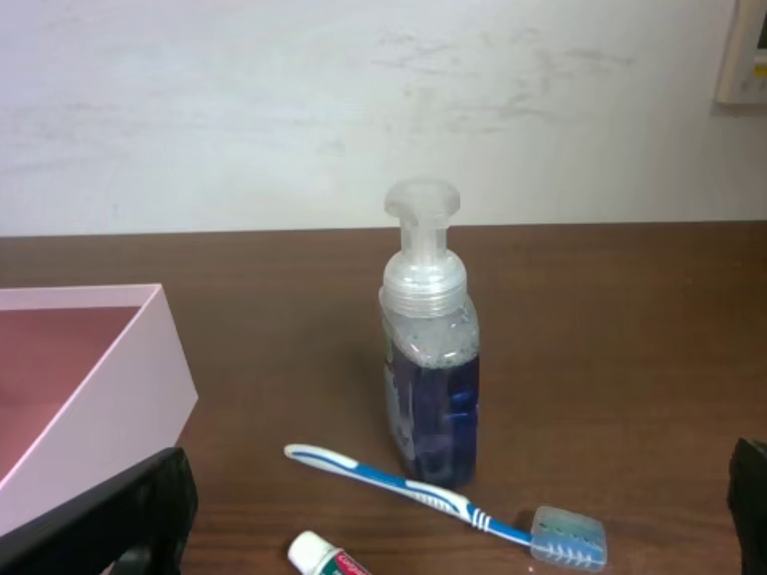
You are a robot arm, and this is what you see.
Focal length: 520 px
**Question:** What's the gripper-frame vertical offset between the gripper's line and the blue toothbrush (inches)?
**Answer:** 5.7 inches down

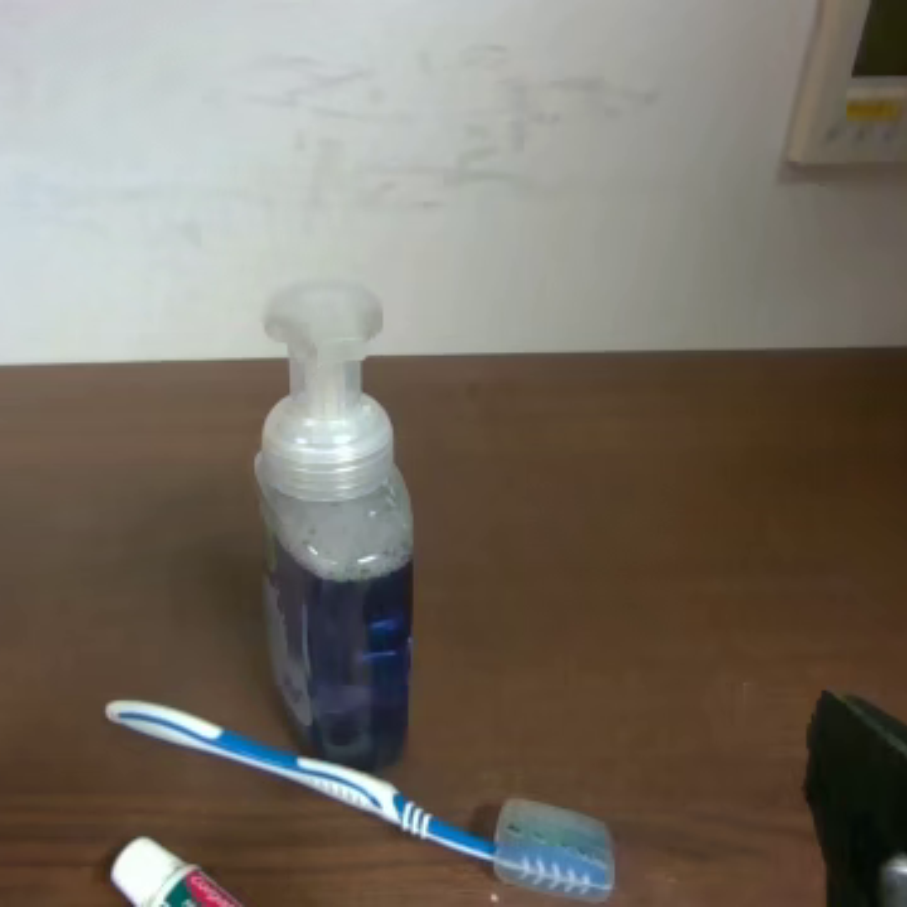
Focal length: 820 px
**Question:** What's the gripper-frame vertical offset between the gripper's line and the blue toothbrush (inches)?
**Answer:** 5.7 inches down

